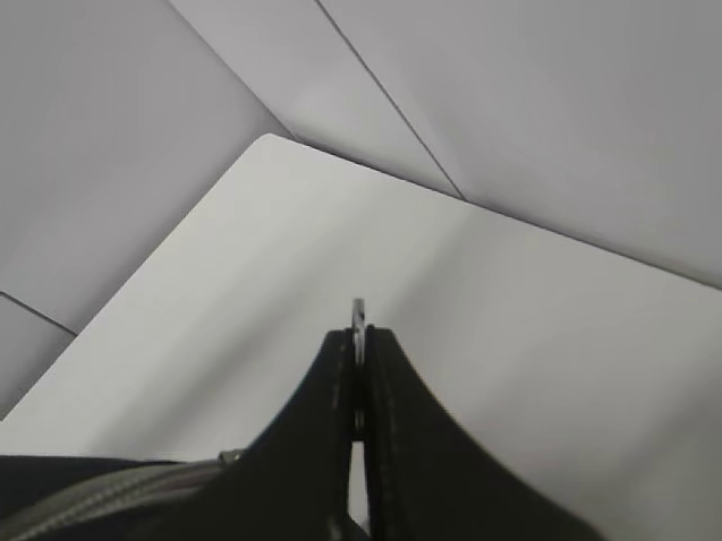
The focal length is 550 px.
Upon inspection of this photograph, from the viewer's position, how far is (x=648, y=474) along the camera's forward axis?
219 mm

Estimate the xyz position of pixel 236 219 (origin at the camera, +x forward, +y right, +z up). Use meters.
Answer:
(0.628, -0.141, 0.058)

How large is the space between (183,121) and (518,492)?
0.71 metres

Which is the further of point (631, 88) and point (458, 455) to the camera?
point (631, 88)

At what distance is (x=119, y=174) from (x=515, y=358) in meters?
0.57

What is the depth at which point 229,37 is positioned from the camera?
550 millimetres

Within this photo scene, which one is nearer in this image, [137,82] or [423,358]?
[423,358]

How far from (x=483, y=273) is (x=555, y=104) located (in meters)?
0.14

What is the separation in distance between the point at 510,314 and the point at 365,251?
0.15 metres

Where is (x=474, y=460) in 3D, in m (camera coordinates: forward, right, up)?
(0.073, 0.015, -0.024)

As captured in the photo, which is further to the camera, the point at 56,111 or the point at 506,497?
the point at 56,111

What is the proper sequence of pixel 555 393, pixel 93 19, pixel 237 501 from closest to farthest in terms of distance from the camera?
pixel 237 501
pixel 555 393
pixel 93 19

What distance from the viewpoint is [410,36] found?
0.855 ft

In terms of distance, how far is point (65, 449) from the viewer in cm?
55.8

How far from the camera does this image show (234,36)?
53.2 cm

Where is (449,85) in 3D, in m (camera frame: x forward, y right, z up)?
(0.272, 0.044, 0.092)

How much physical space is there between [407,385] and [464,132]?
0.783ft

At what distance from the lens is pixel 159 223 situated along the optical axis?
2.412 feet

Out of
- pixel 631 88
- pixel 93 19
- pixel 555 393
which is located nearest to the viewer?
pixel 631 88

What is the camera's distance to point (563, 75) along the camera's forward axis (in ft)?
0.65

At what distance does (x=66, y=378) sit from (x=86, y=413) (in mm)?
116

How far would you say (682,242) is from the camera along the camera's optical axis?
23.5cm

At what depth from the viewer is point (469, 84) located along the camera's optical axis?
0.26 m
